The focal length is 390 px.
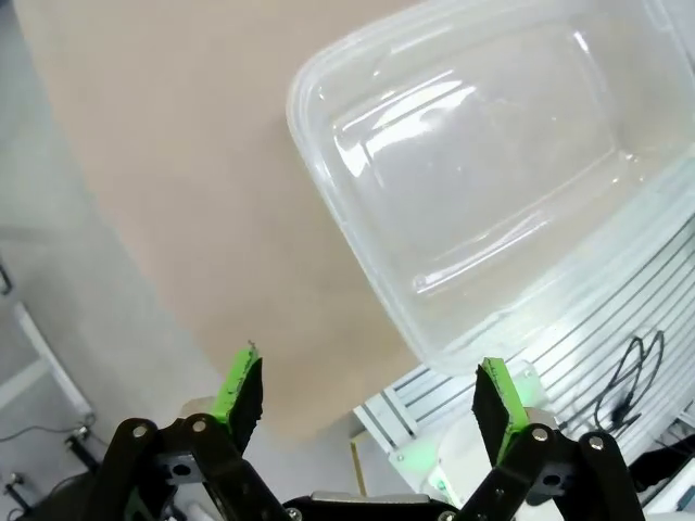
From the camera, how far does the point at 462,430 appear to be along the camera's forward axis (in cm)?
48.3

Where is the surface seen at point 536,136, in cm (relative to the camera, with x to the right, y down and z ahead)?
(16.6, -11.4, 30.5)

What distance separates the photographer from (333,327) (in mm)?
317

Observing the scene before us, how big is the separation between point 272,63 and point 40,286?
1.267m

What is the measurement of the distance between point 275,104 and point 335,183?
78 mm

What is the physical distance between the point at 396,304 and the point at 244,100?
0.666 feet

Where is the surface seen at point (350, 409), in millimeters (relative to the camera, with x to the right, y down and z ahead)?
(2, 127, 332)

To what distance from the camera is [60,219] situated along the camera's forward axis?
1.018m

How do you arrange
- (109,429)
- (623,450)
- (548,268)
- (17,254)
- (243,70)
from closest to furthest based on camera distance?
(243,70) → (548,268) → (623,450) → (17,254) → (109,429)

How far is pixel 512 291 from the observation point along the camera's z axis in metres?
0.327

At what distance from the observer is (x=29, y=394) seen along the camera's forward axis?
1.098 meters

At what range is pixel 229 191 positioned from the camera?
290 millimetres

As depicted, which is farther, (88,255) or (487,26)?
(88,255)

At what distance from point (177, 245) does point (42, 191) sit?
3.706 ft

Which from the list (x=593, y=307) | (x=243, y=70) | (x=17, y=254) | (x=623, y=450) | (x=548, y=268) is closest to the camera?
(x=243, y=70)

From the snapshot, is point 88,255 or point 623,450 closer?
point 623,450

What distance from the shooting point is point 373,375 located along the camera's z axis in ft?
1.076

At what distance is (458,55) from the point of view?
287 mm

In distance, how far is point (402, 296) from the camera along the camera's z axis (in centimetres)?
31.8

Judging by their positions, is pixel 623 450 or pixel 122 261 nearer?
pixel 623 450

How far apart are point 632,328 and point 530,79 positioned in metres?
0.461

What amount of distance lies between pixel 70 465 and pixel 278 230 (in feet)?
5.245

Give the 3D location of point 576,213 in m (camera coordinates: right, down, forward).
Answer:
(0.212, -0.049, 0.321)
